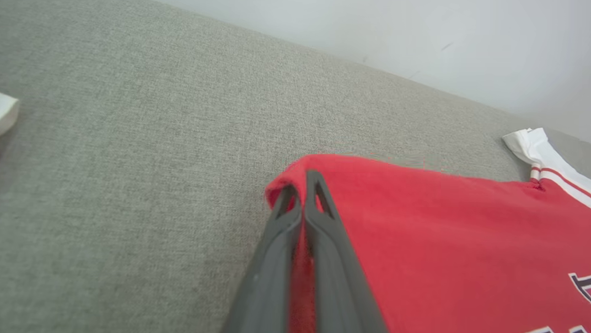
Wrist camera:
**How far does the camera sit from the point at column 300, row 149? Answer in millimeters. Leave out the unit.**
161

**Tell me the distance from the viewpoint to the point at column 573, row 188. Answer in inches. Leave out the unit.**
9.1

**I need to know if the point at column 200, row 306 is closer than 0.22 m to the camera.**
yes

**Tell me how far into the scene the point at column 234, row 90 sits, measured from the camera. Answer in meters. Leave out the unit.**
0.173

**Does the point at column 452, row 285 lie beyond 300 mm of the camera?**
no

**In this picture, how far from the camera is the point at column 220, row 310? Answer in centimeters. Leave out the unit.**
10.4

